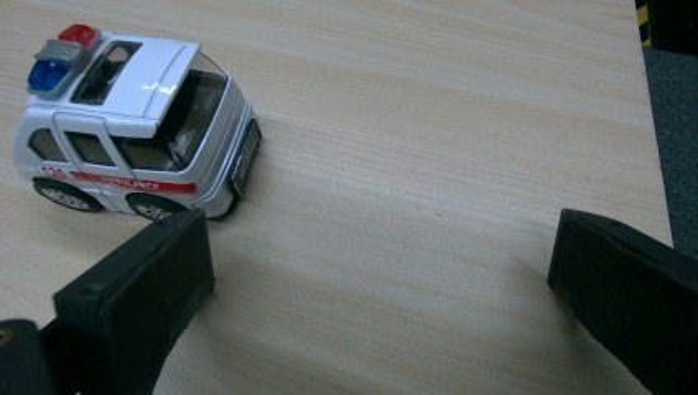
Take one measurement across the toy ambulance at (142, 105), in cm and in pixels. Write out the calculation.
Actual size ≈ 4.9 cm
Edge pixels: (125, 210), (154, 37)
Size in pixels = √((154 − 125)² + (210 − 37)²) = 175 px
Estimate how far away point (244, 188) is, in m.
0.112
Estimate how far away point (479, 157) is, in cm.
11.7
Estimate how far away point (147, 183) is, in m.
0.089
